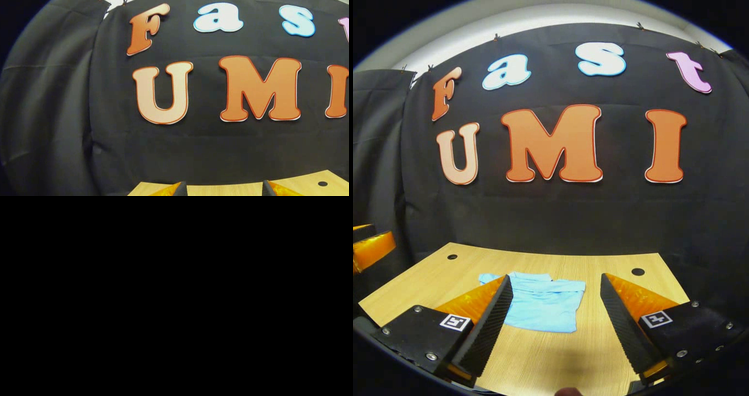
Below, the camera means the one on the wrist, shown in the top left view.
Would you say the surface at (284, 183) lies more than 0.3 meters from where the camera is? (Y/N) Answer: Y
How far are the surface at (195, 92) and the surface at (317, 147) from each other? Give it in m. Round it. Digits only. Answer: 0.69
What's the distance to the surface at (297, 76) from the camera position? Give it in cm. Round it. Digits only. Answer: 51
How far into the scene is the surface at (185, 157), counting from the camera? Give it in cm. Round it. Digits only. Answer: 67
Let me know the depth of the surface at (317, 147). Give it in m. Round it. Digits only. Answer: 0.47
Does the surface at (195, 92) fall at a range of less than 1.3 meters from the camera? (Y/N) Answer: Y
